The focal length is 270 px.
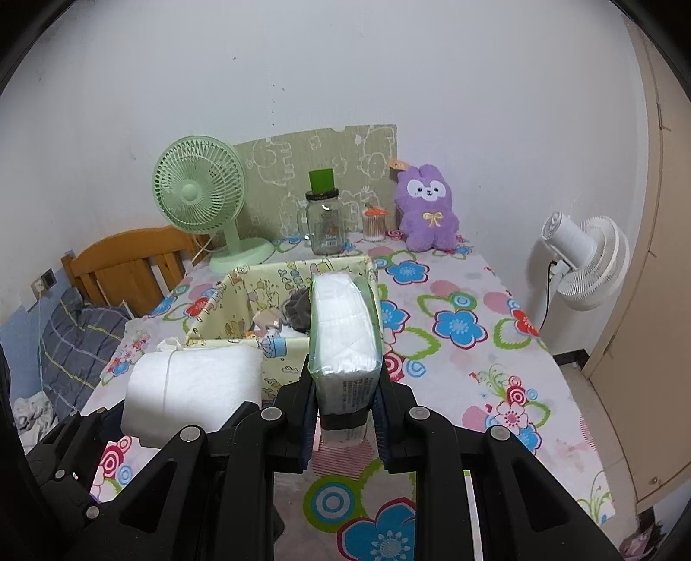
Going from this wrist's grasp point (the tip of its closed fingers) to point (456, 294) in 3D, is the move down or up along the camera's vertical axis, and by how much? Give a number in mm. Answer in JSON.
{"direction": "up", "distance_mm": 39}

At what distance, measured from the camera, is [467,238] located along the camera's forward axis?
2.279 ft

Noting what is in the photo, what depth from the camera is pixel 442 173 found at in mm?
604

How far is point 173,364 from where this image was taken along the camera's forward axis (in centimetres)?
13.4

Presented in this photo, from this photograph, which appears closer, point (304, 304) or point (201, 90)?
point (304, 304)

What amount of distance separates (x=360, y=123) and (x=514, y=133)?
42.3 cm

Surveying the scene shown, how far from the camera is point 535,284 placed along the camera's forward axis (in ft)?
2.487

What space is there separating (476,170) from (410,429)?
28.29 inches

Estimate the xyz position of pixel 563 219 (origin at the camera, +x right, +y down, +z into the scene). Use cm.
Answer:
(55.9, -19.5, 48.1)

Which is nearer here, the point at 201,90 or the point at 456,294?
the point at 456,294

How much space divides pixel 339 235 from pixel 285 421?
1.733 feet

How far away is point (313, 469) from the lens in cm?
21.2

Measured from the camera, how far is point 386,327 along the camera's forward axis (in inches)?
14.64

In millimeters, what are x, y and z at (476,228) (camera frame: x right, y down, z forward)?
(380, -191, 677)

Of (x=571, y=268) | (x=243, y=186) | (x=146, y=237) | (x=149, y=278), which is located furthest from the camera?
(x=149, y=278)

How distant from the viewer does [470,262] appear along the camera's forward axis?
20.05 inches

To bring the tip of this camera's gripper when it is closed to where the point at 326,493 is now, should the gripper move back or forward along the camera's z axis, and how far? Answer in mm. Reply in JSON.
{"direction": "forward", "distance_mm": 60}

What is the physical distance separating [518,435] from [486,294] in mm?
263

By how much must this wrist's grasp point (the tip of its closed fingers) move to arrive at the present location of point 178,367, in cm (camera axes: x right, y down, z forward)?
(-10.0, 0.6, 0.4)

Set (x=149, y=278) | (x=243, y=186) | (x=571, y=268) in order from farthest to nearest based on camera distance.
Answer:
1. (x=149, y=278)
2. (x=571, y=268)
3. (x=243, y=186)

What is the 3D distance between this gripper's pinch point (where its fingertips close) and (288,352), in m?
0.110

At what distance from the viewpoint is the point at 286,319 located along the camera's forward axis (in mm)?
348

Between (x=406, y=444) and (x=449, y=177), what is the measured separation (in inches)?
27.35

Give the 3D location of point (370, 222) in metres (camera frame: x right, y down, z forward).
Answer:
(0.063, -0.173, 0.606)

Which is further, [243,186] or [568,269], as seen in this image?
[568,269]

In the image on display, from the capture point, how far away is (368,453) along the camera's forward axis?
222 millimetres

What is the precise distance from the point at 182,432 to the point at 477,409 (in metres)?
0.275
